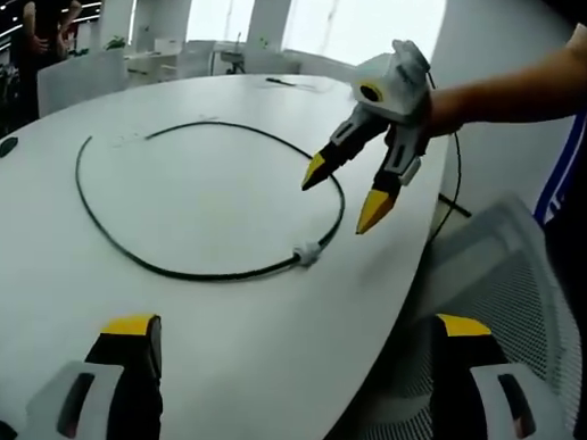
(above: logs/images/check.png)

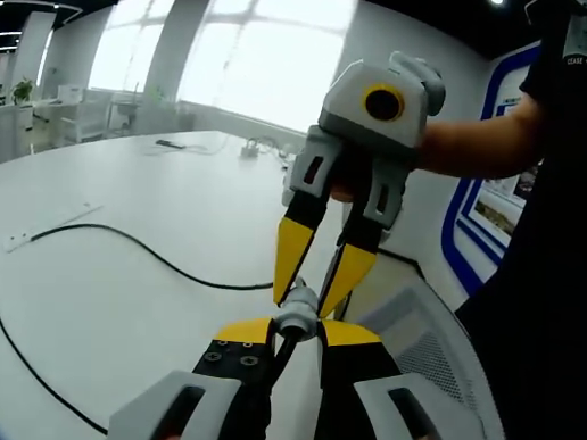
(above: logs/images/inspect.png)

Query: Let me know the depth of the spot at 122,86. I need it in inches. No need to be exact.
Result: 104 inches
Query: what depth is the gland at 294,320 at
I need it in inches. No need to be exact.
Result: 4 inches
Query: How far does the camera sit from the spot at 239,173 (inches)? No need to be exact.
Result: 40 inches
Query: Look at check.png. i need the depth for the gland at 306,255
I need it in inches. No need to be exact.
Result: 11 inches
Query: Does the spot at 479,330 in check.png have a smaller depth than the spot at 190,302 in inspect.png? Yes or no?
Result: Yes
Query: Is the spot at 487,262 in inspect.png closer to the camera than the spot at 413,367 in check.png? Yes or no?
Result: No
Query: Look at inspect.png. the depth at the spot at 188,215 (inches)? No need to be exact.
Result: 22 inches
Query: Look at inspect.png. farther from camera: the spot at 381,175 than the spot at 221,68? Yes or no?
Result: No
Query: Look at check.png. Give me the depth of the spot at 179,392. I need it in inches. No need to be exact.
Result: 6 inches
